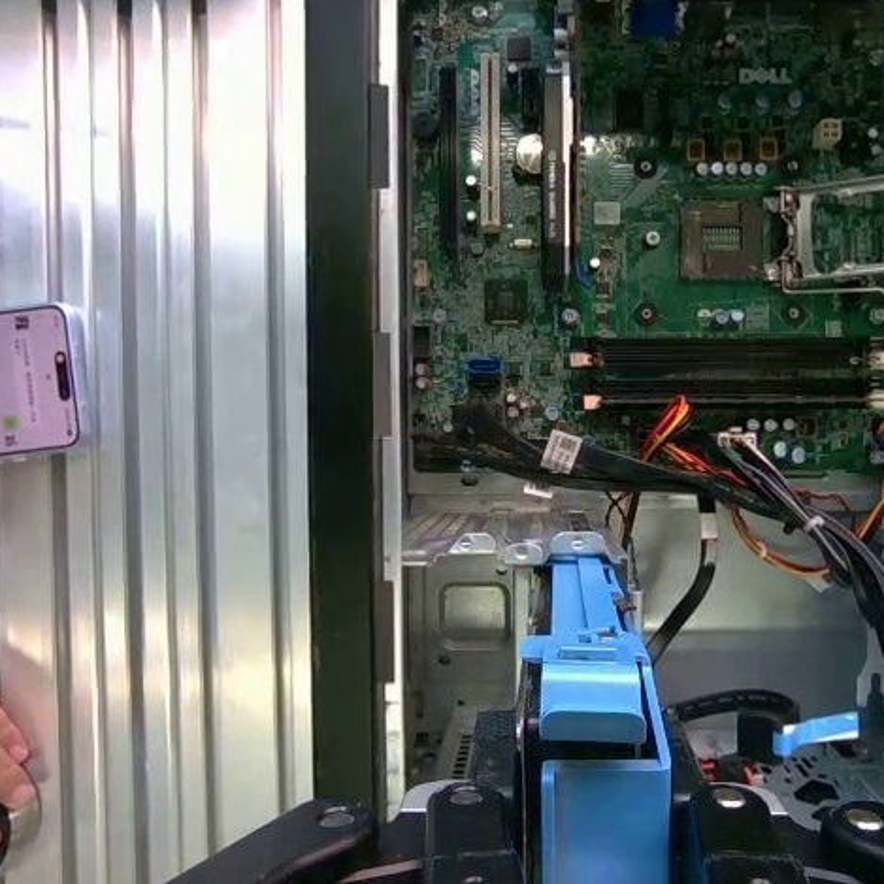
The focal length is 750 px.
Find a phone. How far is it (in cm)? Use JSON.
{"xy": [10, 398], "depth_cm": 38.8}
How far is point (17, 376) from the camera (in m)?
0.387
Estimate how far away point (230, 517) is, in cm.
39.7
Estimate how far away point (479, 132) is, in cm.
37.1
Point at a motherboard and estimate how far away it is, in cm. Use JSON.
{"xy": [607, 166], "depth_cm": 37.8}
